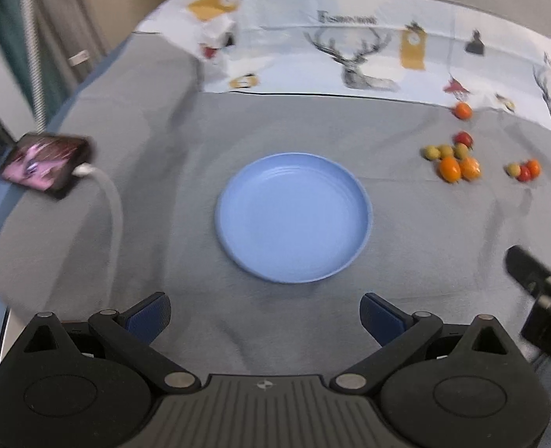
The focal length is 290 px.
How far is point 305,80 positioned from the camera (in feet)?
1.776

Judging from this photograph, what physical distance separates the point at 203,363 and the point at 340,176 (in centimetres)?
29.8

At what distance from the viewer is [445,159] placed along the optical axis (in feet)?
1.296

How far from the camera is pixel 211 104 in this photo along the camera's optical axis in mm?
506

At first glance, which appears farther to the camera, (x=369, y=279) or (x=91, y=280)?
(x=369, y=279)

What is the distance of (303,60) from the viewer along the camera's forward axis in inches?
22.35

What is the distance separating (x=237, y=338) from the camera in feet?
1.020

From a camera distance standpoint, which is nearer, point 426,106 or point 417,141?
point 417,141

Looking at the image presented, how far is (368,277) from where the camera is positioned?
338 mm

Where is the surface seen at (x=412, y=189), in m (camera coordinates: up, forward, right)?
(0.051, 0.397, 0.204)

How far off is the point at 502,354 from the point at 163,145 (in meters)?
0.404

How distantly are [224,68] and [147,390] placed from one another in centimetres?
63.9

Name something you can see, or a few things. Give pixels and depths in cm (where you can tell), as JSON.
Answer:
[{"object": "smaller group", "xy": [524, 170]}, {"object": "phone", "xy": [46, 165], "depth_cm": 24.7}, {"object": "light blue plate", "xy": [292, 218], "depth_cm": 38.0}]

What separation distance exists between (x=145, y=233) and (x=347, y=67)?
52.0cm

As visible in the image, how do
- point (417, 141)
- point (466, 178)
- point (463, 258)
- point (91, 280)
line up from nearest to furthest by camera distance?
point (91, 280) → point (463, 258) → point (466, 178) → point (417, 141)

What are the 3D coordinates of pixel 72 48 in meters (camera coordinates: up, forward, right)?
(0.486, 0.543, -0.553)

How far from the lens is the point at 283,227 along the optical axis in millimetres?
375

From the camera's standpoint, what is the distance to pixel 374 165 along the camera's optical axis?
16.74 inches
